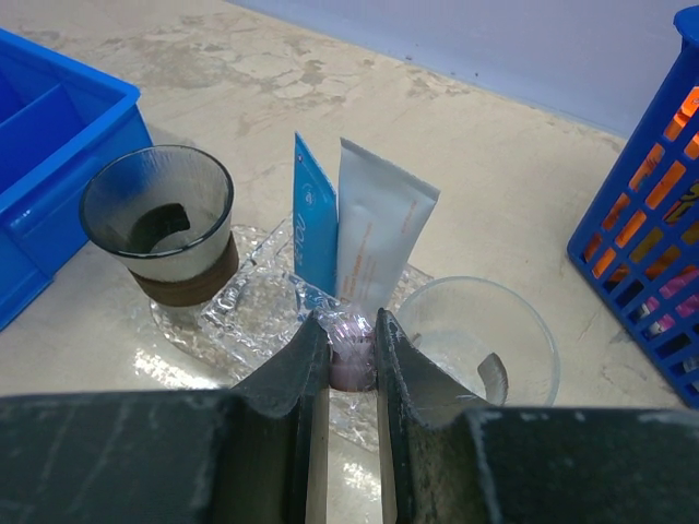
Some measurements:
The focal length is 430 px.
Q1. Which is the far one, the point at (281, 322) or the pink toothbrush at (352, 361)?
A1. the point at (281, 322)

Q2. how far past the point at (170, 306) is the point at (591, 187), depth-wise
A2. about 149 mm

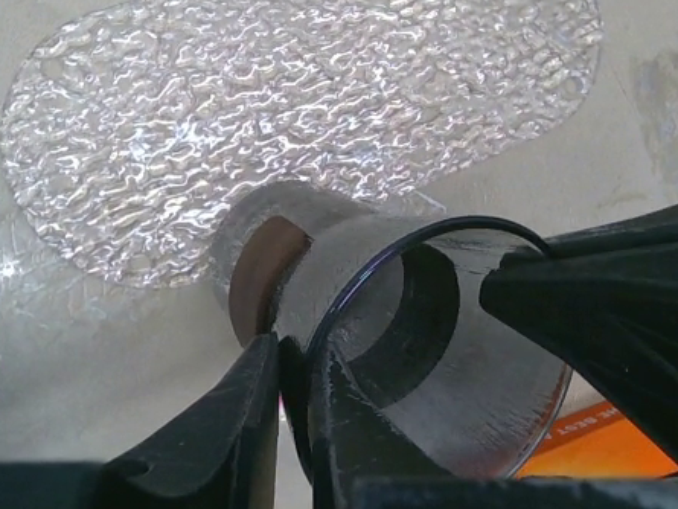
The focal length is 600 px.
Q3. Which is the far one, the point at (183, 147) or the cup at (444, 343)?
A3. the point at (183, 147)

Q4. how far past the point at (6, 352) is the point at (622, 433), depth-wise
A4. about 57 mm

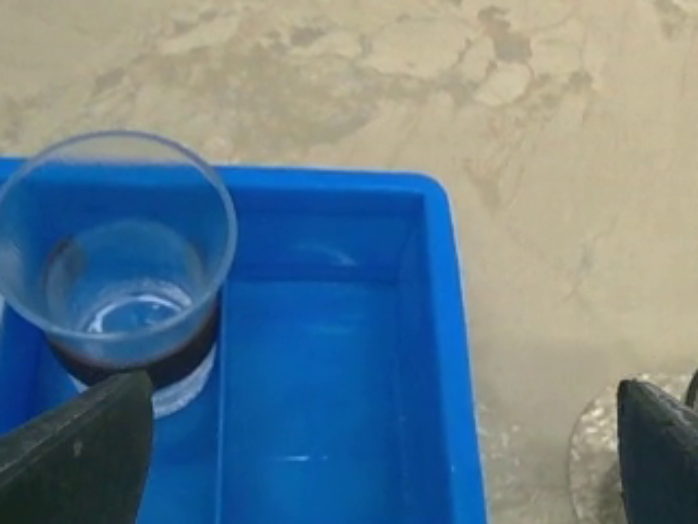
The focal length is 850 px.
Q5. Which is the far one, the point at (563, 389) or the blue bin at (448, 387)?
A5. the point at (563, 389)

